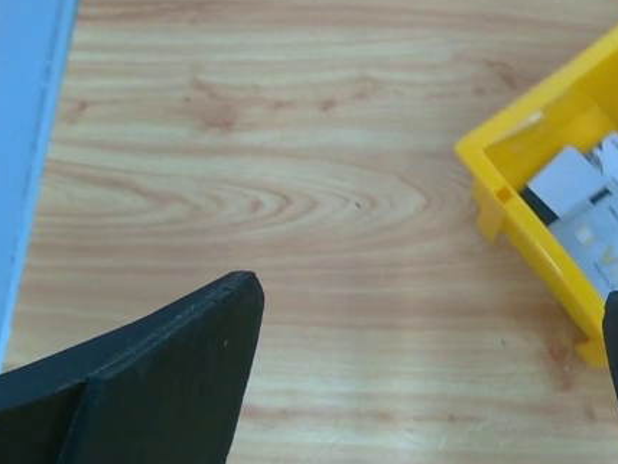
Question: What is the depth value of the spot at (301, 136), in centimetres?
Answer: 39.5 centimetres

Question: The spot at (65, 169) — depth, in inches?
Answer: 16.6 inches

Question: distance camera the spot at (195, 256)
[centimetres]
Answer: 39.0 centimetres

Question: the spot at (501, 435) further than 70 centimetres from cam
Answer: no

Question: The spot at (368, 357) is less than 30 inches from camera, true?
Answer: yes

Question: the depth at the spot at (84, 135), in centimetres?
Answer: 42.4 centimetres

